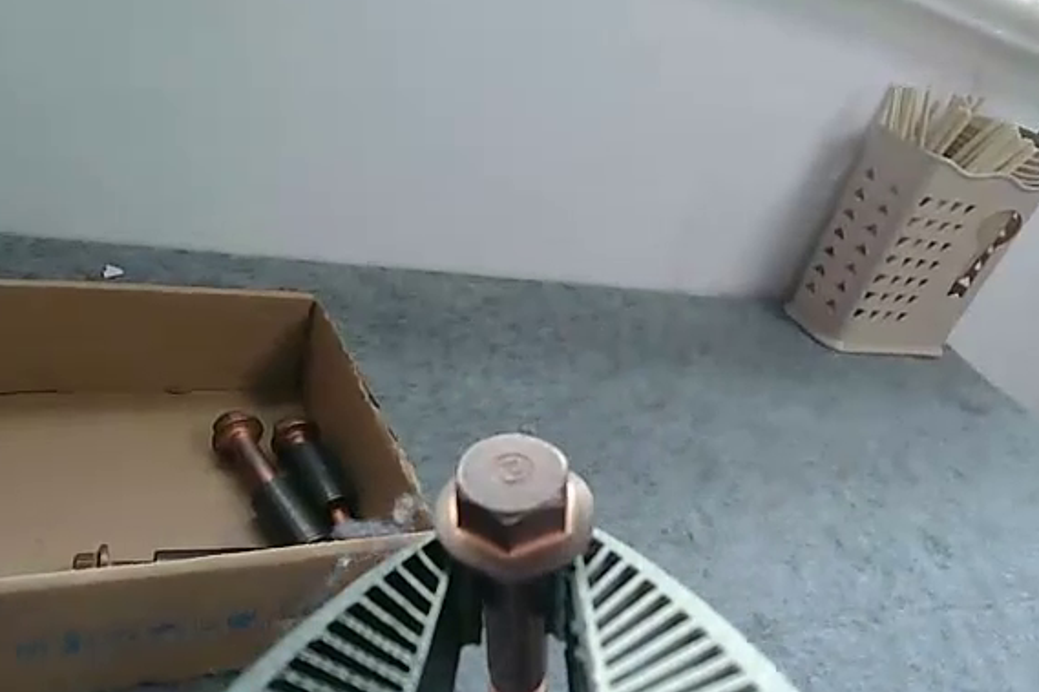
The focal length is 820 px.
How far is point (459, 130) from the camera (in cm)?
48.1
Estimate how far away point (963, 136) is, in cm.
61.9
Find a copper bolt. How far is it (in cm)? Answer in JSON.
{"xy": [515, 501], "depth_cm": 10.7}
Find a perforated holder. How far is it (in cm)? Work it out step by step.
Pixel: (915, 227)
Edge pixels: (867, 352), (956, 165)
Apparent span = sqrt((956 - 867)^2 + (352 - 165)^2) = 207 px
True span ≈ 15.2 cm
Depth = focal length * true span / apparent span = 820 * 15.2 / 207 = 60.2 cm
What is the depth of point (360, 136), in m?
0.459
